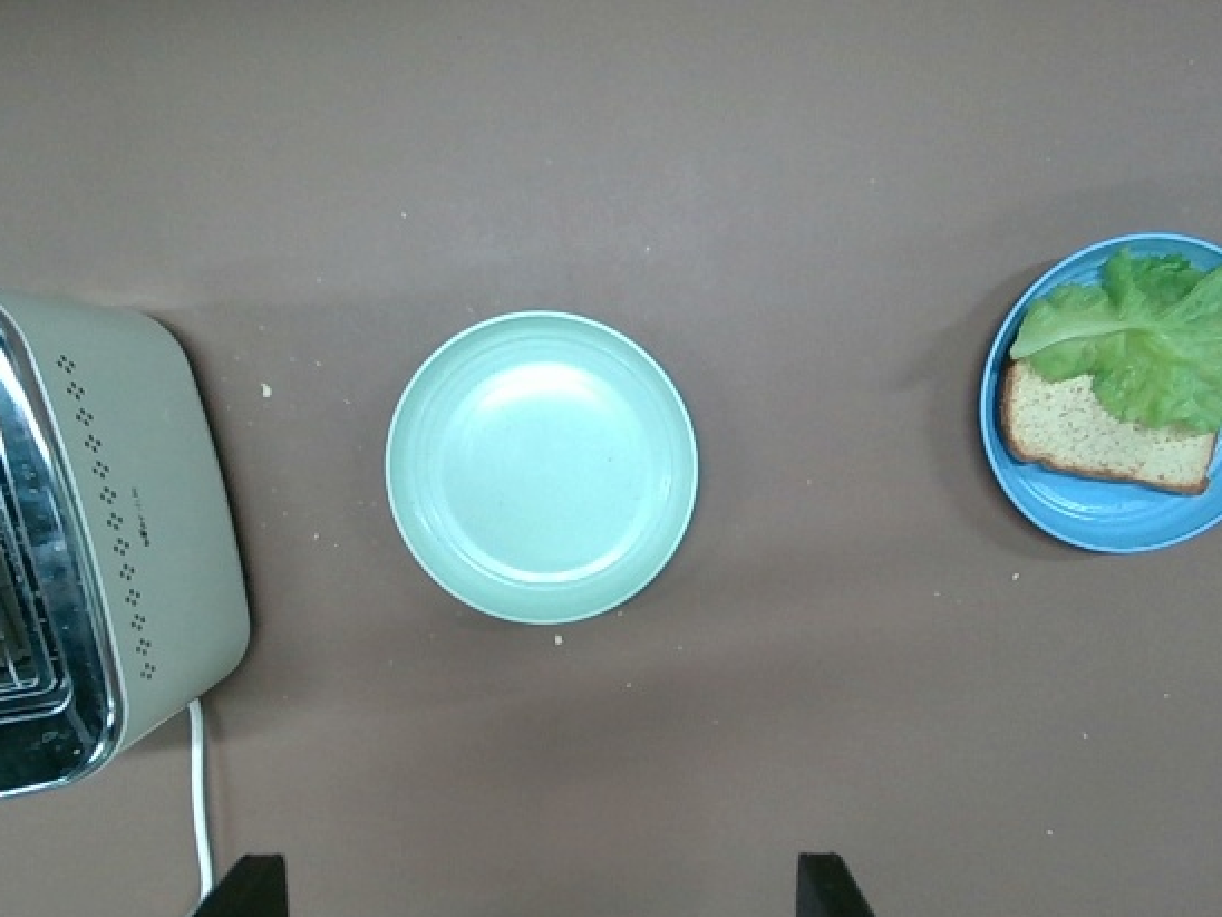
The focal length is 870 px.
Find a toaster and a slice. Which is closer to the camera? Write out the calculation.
Toaster: at (50, 474), depth ~ 39.4 cm
Slice: at (1055, 425), depth ~ 54.5 cm
Depths: 39.4 < 54.5
Closer: toaster
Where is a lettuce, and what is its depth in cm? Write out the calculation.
Location: (1176, 340)
Opposite edges: (1146, 424), (1148, 256)
Apparent span = sqrt((1148 - 1146)**2 + (424 - 256)**2) = 168 px
Real span ~ 10.2 cm
Depth = focal length * real span / apparent span = 870 * 10.2 / 168 = 52.8 cm
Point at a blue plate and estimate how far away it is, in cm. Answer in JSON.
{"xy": [1096, 514], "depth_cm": 56.3}
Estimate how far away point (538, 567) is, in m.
0.573
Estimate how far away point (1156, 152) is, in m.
0.535
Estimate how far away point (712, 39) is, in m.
0.523
